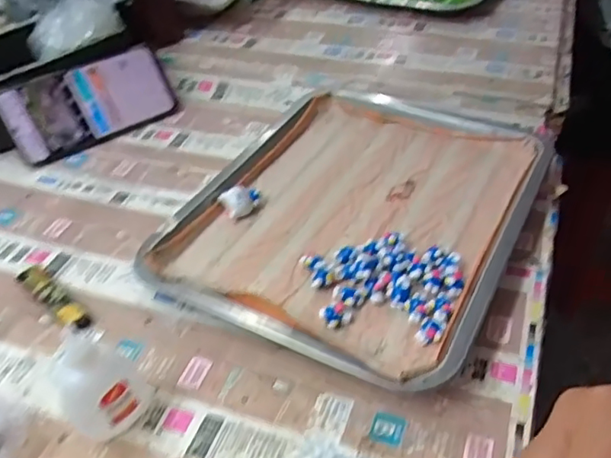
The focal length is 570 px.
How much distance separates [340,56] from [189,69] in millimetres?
175

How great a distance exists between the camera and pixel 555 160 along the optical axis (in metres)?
0.503

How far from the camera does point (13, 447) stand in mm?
358

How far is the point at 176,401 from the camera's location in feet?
1.256

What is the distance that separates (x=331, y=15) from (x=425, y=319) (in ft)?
1.492

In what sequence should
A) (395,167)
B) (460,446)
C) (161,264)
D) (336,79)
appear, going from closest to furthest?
(460,446), (161,264), (395,167), (336,79)

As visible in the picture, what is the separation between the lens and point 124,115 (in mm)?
607

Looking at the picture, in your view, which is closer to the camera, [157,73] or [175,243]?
[175,243]

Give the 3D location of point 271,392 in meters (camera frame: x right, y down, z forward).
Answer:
(-0.022, 0.108, 0.379)

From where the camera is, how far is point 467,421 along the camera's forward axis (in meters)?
0.350

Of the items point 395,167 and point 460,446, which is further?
point 395,167

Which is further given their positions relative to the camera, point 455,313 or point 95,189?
point 95,189

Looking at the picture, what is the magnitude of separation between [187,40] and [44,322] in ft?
1.298

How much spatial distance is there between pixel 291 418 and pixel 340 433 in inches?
1.32

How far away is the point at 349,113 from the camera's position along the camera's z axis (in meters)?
0.588

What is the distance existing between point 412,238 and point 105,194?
11.28 inches

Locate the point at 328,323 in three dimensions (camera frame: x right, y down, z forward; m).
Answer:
(0.017, 0.067, 0.407)

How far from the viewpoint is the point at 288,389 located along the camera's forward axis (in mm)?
379

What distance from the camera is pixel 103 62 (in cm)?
59.4

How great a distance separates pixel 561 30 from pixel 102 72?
19.77 inches

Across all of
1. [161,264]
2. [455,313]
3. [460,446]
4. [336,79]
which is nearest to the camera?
[460,446]

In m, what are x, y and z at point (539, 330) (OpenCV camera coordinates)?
(0.163, 0.071, 0.390)

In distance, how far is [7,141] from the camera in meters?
0.570
